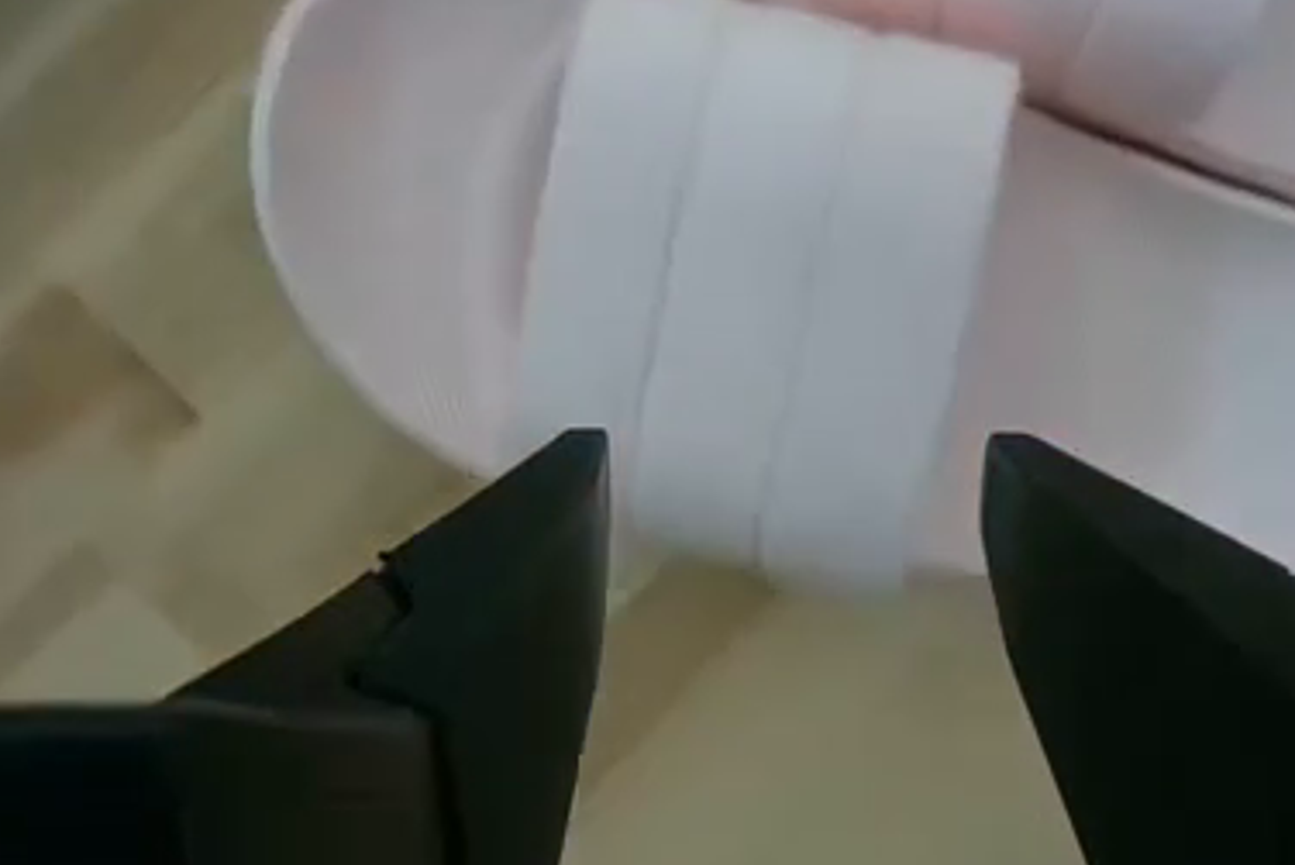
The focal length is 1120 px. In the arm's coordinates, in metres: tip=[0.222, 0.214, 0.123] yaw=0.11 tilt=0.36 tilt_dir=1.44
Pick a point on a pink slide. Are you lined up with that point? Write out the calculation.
Pink slide: pixel (879, 291)
Spot straight below the gripper: (725, 405)
Error right in the image ≈ 0.024 m
Error up in the image ≈ 0.018 m
Image right, in the arm's axes = (cos(yaw), sin(yaw)) = (cos(0.11), sin(0.11)) = (0.994, 0.110)
Image up, in the arm's axes = (-sin(yaw), cos(yaw)) = (-0.110, 0.994)
Move = error right × image right + error up × image up = 0.024 × (0.994, 0.110) + 0.018 × (-0.110, 0.994) = (0.022, 0.021) m
New position = tip + move = (0.222, 0.214) + (0.022, 0.021) = (0.244, 0.235) m
Length of the move = √(0.022² + 0.021²) = 0.030 m
Lined up (within 0.02 m)? 0.030 ≥ 0.02, so no
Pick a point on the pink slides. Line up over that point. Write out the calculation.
Pink slides: pixel (897, 201)
Spot straight below the gripper: (725, 405)
Error right in the image ≈ 0.027 m
Error up in the image ≈ 0.032 m
Image right, in the arm's axes = (cos(yaw), sin(yaw)) = (cos(0.11), sin(0.11)) = (0.994, 0.110)
Image up, in the arm's axes = (-sin(yaw), cos(yaw)) = (-0.110, 0.994)
Move = error right × image right + error up × image up = 0.027 × (0.994, 0.110) + 0.032 × (-0.110, 0.994) = (0.023, 0.035) m
New position = tip + move = (0.222, 0.214) + (0.023, 0.035) = (0.245, 0.249) m
Length of the move = √(0.023² + 0.035²) = 0.042 m
Lined up already (within 0.02 m)? 0.042 ≥ 0.02, so no
